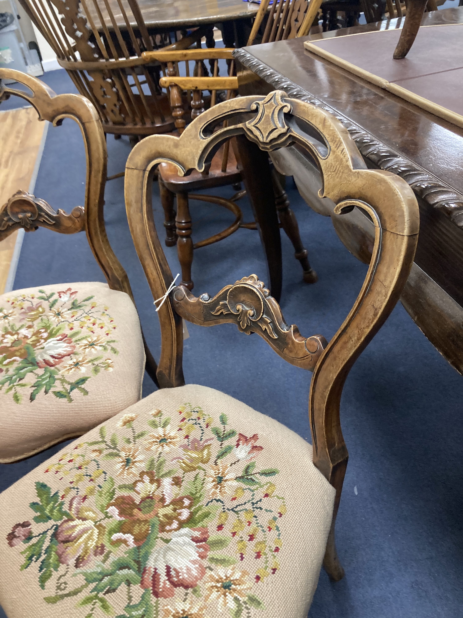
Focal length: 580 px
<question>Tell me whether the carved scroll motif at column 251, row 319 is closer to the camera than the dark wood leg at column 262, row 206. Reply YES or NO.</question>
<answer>YES</answer>
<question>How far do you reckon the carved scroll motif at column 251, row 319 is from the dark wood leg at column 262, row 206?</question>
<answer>About 0.660 metres.</answer>
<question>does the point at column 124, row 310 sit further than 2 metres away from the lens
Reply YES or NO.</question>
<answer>NO</answer>
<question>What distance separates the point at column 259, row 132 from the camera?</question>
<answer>Depth: 0.801 metres.</answer>
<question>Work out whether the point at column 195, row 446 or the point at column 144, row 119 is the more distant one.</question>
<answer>The more distant is the point at column 144, row 119.</answer>
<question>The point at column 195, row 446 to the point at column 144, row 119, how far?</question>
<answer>About 1.351 metres.</answer>
